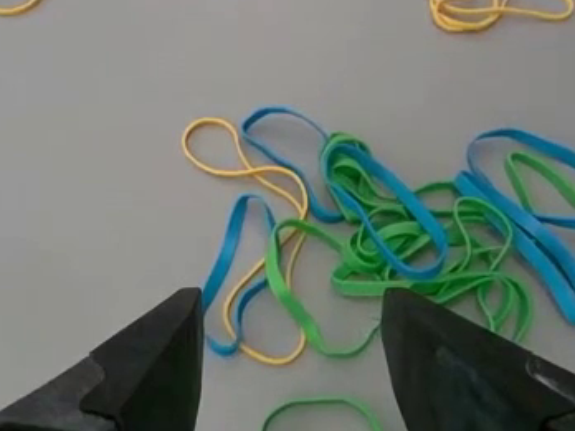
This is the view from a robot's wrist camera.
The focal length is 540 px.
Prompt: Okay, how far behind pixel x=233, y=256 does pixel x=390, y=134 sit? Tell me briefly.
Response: 37 mm behind.

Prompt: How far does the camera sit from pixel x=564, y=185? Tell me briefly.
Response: Maybe 267 mm.

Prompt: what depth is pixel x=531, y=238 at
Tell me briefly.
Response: About 247 mm.

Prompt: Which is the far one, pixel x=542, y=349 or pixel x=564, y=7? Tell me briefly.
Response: I'd go with pixel x=564, y=7.

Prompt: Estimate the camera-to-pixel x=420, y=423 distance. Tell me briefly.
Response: Pixel x=420, y=423 sits about 89 mm away.

